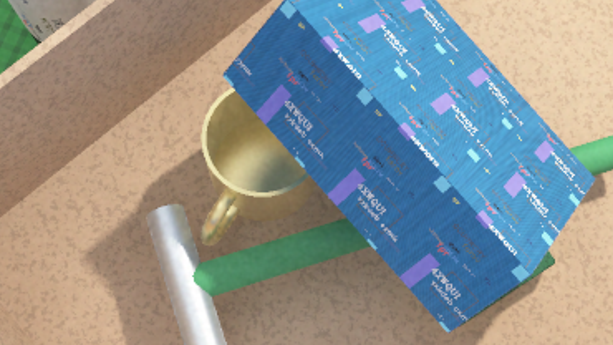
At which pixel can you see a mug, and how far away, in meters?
(247, 168), 0.688 meters

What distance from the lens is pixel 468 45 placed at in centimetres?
62.1

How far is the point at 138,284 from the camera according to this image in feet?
2.191

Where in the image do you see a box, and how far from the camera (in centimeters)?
(413, 136), 50.4 centimeters

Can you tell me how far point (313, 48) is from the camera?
0.512 metres

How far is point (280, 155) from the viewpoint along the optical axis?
69.1cm

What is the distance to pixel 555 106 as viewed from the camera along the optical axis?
2.334ft
